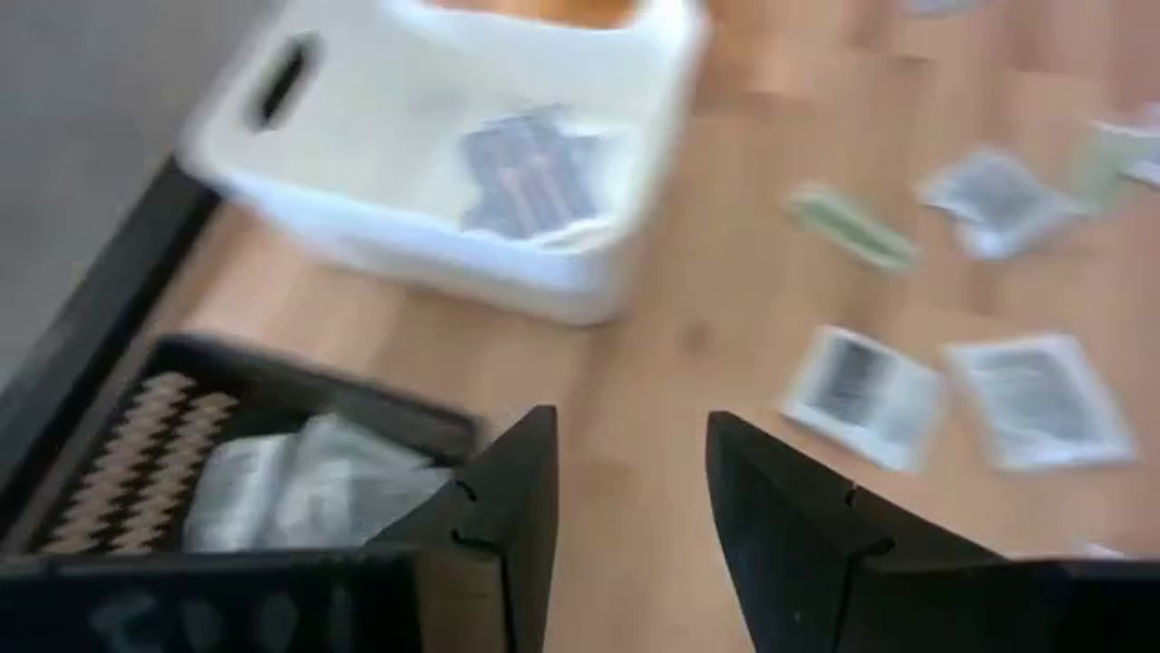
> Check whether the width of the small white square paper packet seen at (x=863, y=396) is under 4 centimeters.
Nope
